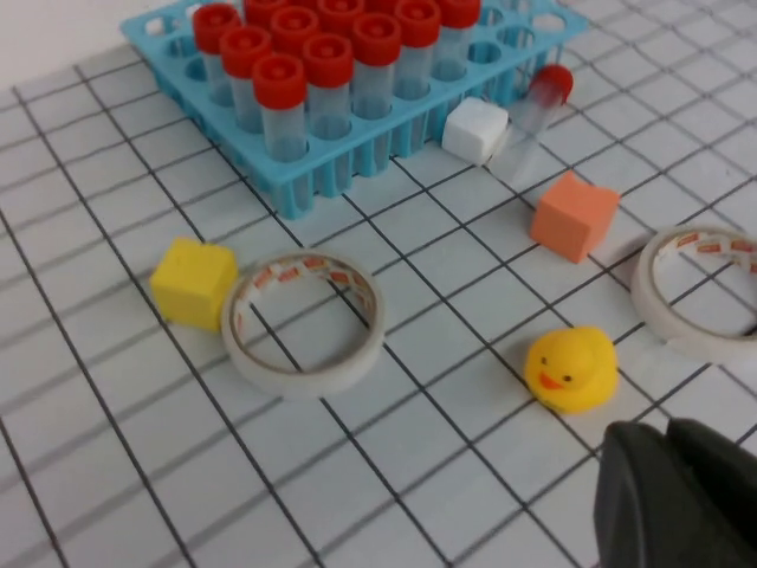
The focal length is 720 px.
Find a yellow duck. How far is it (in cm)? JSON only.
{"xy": [571, 363], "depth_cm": 37.4}
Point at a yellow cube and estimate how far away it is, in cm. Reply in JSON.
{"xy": [193, 278], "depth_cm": 40.2}
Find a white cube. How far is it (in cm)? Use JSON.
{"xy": [477, 124], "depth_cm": 50.7}
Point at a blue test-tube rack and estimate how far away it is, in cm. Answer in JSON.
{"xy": [511, 46], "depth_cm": 55.1}
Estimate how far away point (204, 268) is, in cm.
40.8
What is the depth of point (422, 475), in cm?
37.4
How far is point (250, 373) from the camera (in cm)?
39.3
